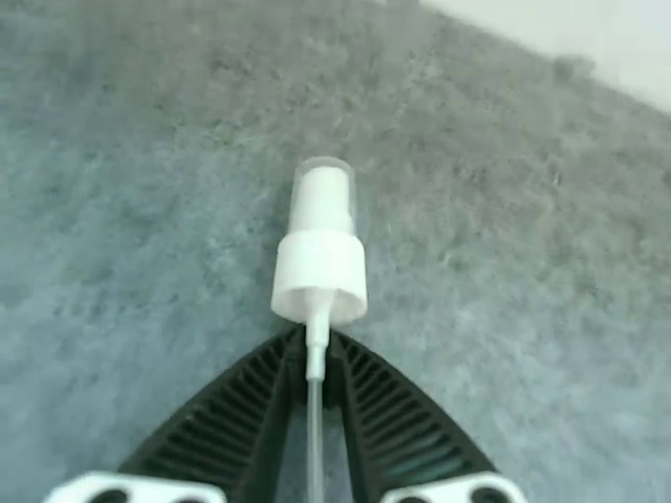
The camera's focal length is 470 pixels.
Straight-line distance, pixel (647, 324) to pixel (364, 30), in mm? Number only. 121
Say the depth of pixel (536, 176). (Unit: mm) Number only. 142
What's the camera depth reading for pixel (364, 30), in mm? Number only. 151
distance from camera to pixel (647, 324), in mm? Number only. 131
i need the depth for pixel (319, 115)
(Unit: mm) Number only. 135
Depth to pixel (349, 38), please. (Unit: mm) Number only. 149
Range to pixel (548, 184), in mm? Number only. 142
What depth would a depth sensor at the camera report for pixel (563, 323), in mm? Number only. 125
